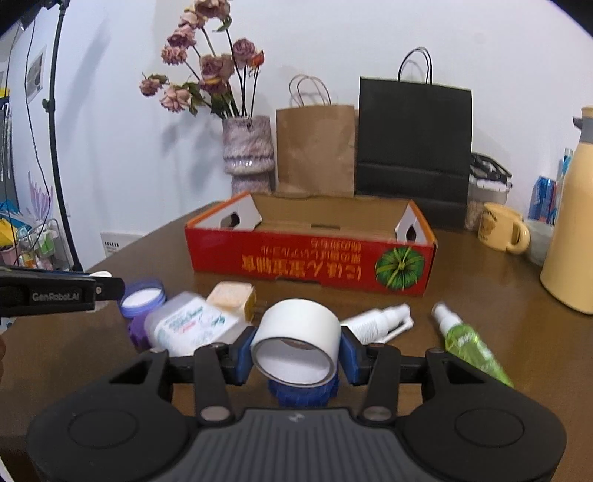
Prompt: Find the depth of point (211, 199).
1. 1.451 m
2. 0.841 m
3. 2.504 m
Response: 2.

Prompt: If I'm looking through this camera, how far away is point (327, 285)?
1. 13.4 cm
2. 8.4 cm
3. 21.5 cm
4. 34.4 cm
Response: 4.

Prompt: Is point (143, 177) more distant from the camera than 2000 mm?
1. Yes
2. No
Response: 2.

